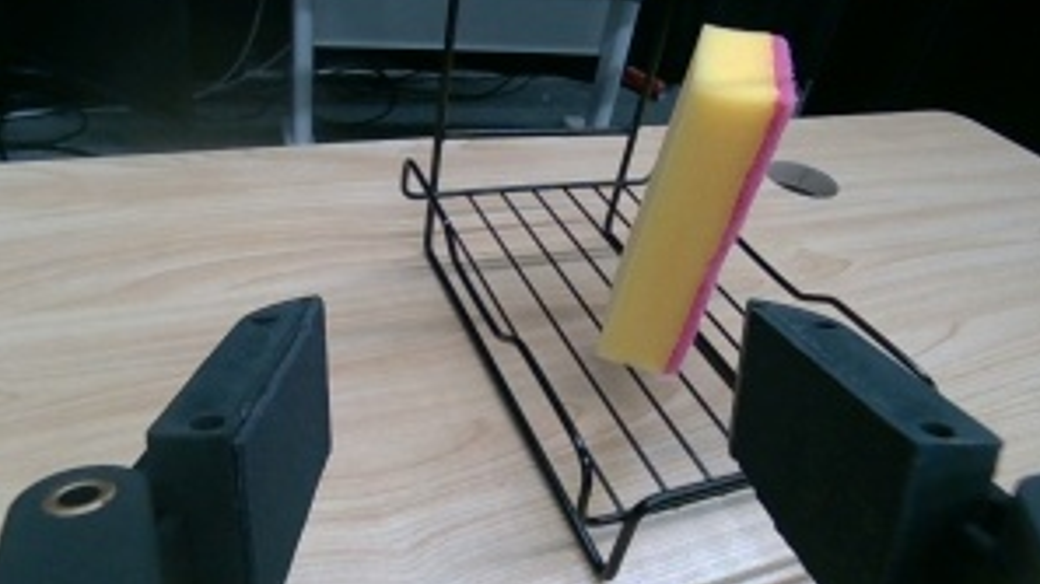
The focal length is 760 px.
For my lab report, what is the width of the sponge at (698, 197) (cm)? Leave out the unit.
=> 3.0
Depth-wise, which is further back, the sponge at (698, 197) or the rack at (558, 295)?
=> rack
Need the sponge at (698, 197)'s length. [cm] Leave out the unit.
=> 12.3
So how far is the rack at (558, 295) from the sponge at (698, 197) (cm)? Leave out the unit.
=> 14.0
